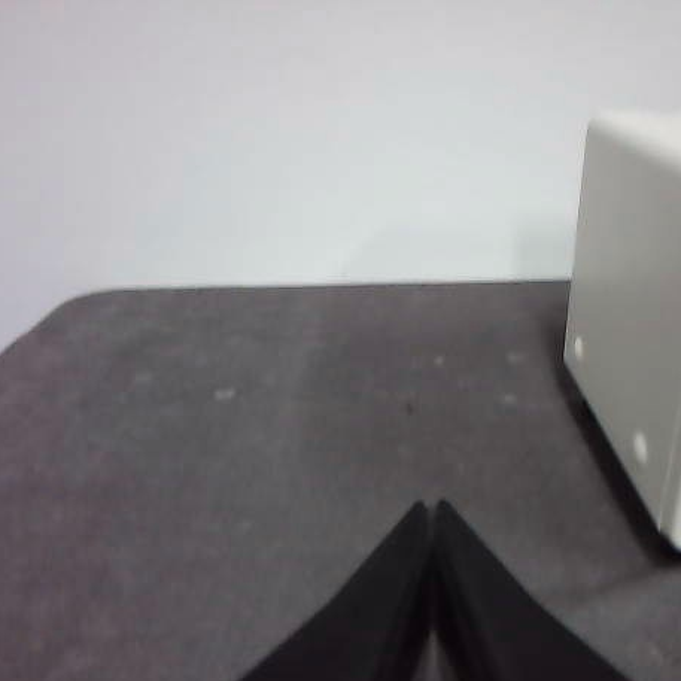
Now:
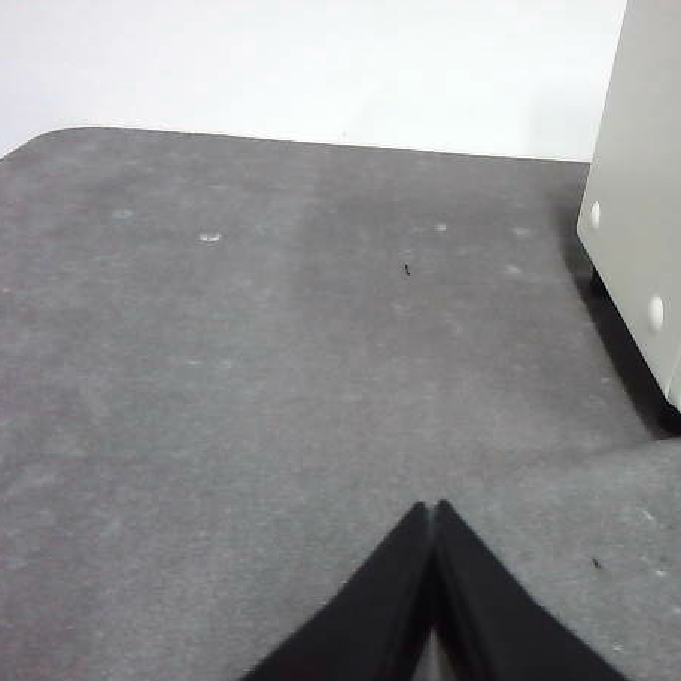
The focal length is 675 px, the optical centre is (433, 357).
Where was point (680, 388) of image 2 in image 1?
[670, 523]
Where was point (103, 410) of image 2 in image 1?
[133, 586]
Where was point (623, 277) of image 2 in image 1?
[609, 410]
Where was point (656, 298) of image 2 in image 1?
[639, 435]
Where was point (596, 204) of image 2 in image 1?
[579, 339]
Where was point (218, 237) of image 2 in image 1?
[232, 393]
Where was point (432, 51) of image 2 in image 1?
[419, 196]
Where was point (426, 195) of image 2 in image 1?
[424, 329]
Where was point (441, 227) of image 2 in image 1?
[440, 360]
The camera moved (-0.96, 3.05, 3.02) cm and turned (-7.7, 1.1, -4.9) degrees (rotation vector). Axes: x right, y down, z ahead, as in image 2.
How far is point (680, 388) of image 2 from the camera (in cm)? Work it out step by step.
Same point in image 1: (670, 523)
Lens distortion: small
With the camera's turn undone = (670, 523) rotated by (7.7, -1.1, 4.9) degrees = (639, 447)
Shift in y = 447 - 388 = 59 px
Pixels from centre = 447 - 357 = 90 px
Depth = (focal length · move down - pixels from centre · move ahead) / shift = (675 · 3.05 - 90 · 3.02) / 59 = (2058.75 - 271.8) / 59 = 1786.95 / 59 = 30.3 cm
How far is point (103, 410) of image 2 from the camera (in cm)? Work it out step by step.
Same point in image 1: (133, 586)
Lens distortion: small
With the camera's turn undone = (133, 586) rotated by (7.7, -1.1, 4.9) degrees = (113, 464)
Shift in y = 464 - 410 = 54 px
Pixels from centre = 464 - 357 = 107 px
Depth = (focal length · move down - pixels from centre · move ahead) / shift = (675 · 3.05 - 107 · 3.02) / 54 = (2058.75 - 323.14) / 54 = 1735.61 / 54 = 32.1 cm
